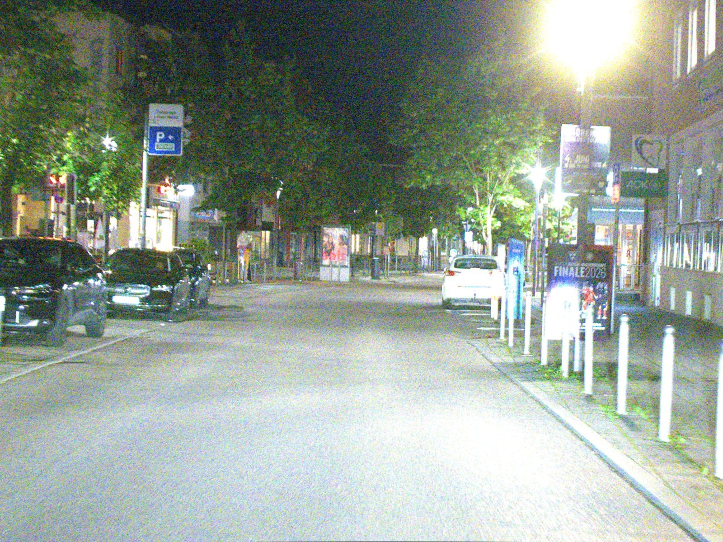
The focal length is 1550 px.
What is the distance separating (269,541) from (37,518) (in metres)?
1.40

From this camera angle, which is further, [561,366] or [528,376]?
[561,366]

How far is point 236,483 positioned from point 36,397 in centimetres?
585

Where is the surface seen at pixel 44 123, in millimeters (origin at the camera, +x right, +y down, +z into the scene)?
(-5842, -2691, 28582)

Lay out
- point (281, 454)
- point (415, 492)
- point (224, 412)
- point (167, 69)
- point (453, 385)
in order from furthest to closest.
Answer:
point (167, 69)
point (453, 385)
point (224, 412)
point (281, 454)
point (415, 492)

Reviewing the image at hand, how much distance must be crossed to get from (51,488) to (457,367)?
38.8ft

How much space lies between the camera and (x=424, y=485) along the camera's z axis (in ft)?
32.9

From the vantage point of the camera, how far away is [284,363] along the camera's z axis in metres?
20.8

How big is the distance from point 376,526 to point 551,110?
5275 centimetres

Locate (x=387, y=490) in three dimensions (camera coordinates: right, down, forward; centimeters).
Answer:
(16, 137, 972)

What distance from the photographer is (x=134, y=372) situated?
1857cm

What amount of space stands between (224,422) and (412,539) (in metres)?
5.37

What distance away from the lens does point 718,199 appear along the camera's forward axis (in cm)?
3513

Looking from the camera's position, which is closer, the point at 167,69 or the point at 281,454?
the point at 281,454

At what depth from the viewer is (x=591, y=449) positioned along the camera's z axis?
40.1ft

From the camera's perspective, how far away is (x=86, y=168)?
3476cm

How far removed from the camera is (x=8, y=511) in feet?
28.6

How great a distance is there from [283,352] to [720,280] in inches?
567

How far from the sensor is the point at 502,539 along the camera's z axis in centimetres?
826

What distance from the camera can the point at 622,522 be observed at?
349 inches

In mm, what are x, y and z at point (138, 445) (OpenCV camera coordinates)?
(-1687, 1308, 11703)

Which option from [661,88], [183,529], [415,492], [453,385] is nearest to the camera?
[183,529]

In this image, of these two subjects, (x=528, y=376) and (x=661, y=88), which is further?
(x=661, y=88)
